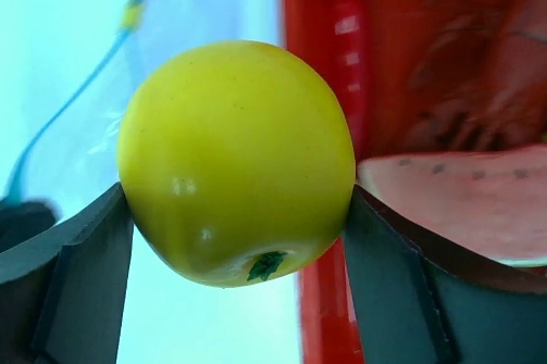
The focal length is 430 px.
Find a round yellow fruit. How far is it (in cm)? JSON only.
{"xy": [236, 163], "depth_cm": 11.1}
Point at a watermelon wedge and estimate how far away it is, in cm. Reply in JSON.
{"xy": [514, 204], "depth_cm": 22.7}
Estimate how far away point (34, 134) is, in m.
0.462
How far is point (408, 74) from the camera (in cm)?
30.1
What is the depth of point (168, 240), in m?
0.120
